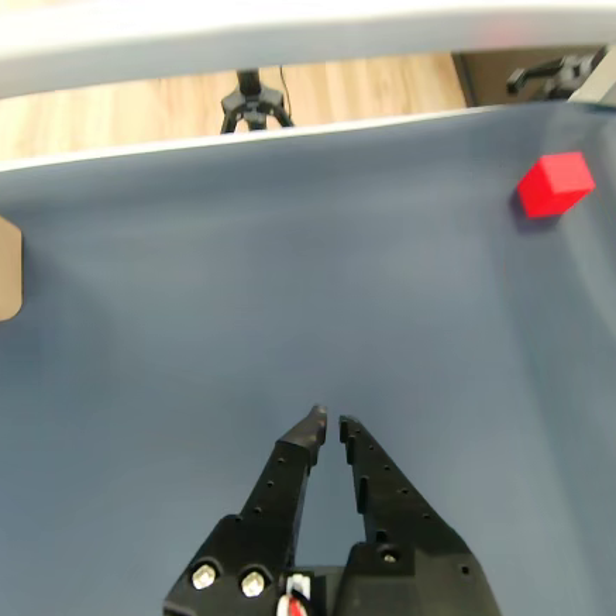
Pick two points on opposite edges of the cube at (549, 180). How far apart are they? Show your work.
Real span ≈ 4.5 cm
Edge pixels: (535, 164), (571, 207)
Span in pixels = √((571 - 535)² + (207 - 164)²) = 56 px
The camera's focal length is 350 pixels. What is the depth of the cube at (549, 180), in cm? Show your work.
Distance = focal length × real span / span in pixels = 350 × 4.5 / 56 = 28.1 cm
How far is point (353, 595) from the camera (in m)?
0.072
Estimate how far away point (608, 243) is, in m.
0.276
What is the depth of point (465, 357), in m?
0.253
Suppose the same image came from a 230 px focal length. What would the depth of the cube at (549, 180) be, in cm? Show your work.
Distance = focal length × real span / span in pixels = 230 × 4.5 / 56 = 18.5 cm
